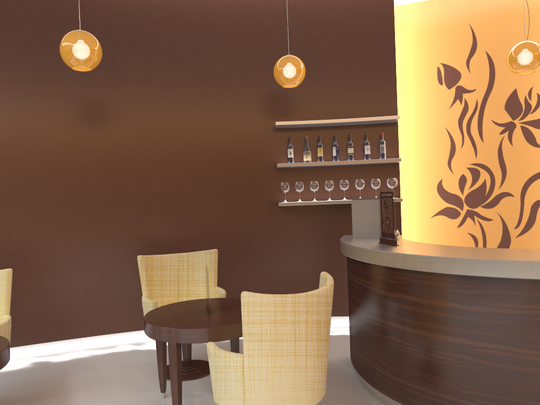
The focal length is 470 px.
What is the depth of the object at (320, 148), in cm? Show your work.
Endpoints: (320, 135), (320, 162)
Real size ≈ 28.9 cm
Size in the image = 162 - 135 = 27 px
Depth = focal length × real size / size in the image = 470 × 28.9 / 27 = 503.1 cm
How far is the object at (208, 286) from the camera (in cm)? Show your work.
Endpoints: (207, 264), (208, 314)
Real size ≈ 36.1 cm
Size in the image = √((208 - 207)² + (314 - 264)²) = 50 px
Depth = focal length × real size / size in the image = 470 × 36.1 / 50 = 339.3 cm
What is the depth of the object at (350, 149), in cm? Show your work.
Endpoints: (350, 134), (351, 160)
Real size ≈ 28.8 cm
Size in the image = √((351 - 350)² + (160 - 134)²) = 26 px
Depth = focal length × real size / size in the image = 470 × 28.8 / 26 = 520.6 cm
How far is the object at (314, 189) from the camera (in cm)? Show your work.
Endpoints: (313, 180), (315, 201)
Real size ≈ 22.8 cm
Size in the image = √((315 - 313)² + (201 - 180)²) = 21 px
Depth = focal length × real size / size in the image = 470 × 22.8 / 21 = 510.3 cm
